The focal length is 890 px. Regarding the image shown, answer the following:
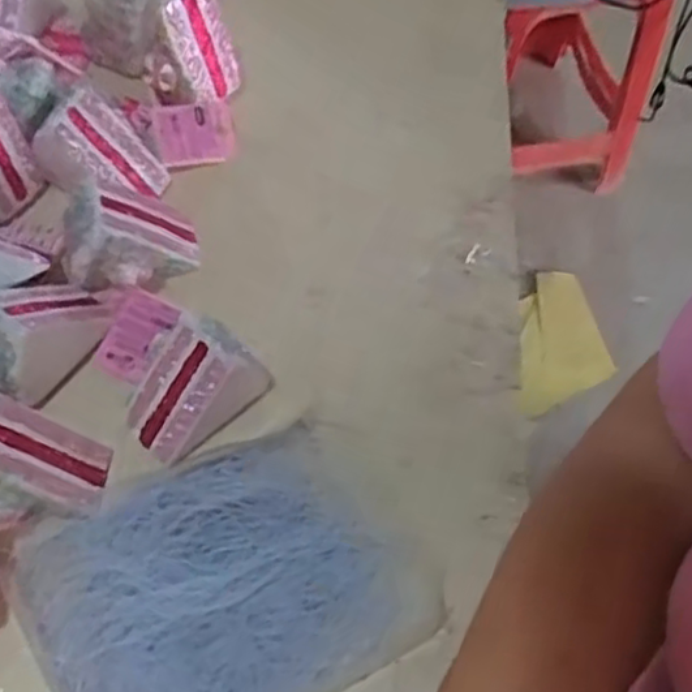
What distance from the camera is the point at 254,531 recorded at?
541 mm

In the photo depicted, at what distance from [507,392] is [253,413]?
0.18m

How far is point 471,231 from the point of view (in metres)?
0.74

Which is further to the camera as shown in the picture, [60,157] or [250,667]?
[60,157]

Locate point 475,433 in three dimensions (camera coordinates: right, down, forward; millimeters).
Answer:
(91, 62, 622)

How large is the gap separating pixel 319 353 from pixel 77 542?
20.9 centimetres

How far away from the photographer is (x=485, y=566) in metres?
0.56

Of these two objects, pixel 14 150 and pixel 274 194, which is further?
pixel 274 194

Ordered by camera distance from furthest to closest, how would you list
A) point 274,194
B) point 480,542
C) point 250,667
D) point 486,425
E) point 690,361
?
point 274,194 > point 486,425 > point 480,542 > point 250,667 > point 690,361

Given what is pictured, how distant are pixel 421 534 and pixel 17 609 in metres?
0.25

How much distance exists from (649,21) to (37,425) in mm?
1479

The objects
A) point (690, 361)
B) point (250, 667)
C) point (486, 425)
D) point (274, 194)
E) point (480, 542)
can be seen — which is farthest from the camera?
point (274, 194)

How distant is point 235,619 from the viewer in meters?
0.51

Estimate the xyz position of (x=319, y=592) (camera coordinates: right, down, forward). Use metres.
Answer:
(-0.016, 0.148, 0.527)

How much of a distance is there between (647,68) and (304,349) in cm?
145.7

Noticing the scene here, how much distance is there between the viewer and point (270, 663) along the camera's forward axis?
50.9 cm

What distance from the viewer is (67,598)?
52.0 cm

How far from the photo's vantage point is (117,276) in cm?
62.6

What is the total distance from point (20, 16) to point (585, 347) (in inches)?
53.62

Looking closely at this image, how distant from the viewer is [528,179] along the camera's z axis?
7.985 feet

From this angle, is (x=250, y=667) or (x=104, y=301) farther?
(x=104, y=301)

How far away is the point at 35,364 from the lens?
1.848 feet

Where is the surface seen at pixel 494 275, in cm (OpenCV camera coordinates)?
(11.5, -5.4, 69.3)
